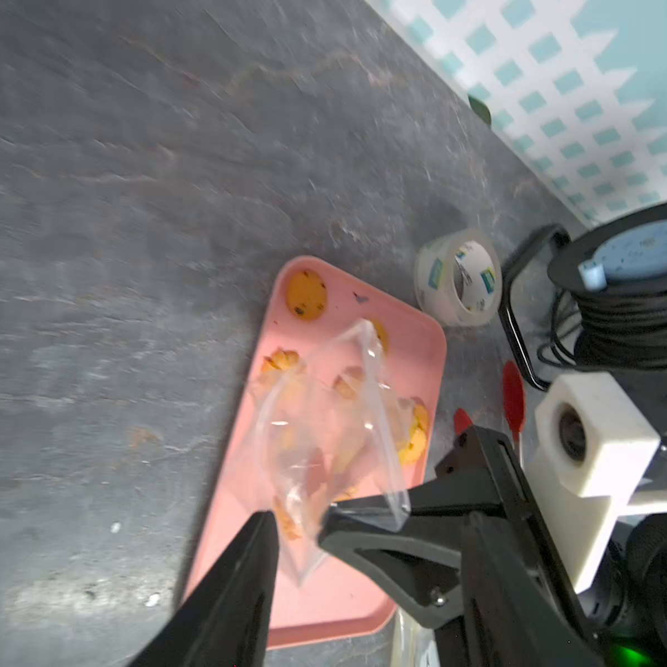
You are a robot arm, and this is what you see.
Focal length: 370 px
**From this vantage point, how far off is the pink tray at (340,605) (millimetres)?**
357 millimetres

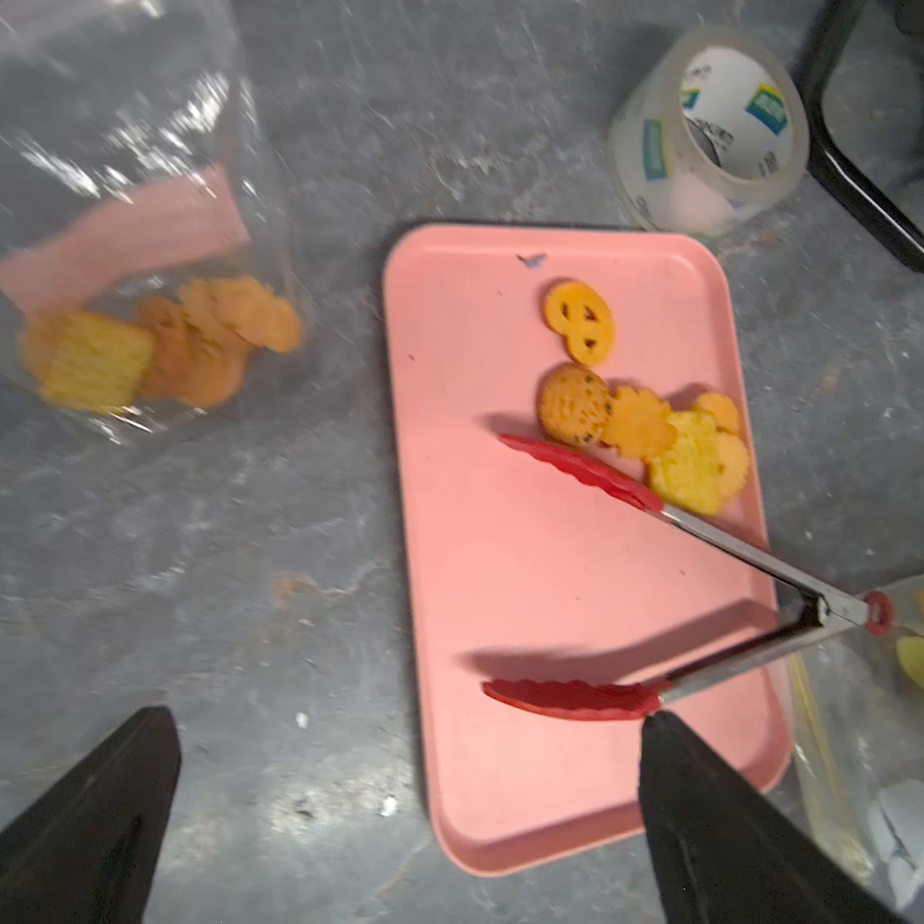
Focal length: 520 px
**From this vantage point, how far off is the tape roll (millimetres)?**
331 millimetres

